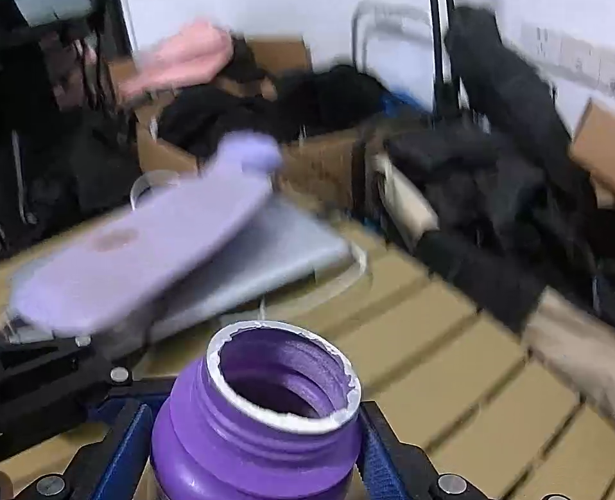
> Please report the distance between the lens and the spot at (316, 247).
0.343 meters
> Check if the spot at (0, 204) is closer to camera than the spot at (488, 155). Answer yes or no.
no
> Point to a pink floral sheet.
no pink floral sheet in this image
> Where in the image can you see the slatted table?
(513, 446)
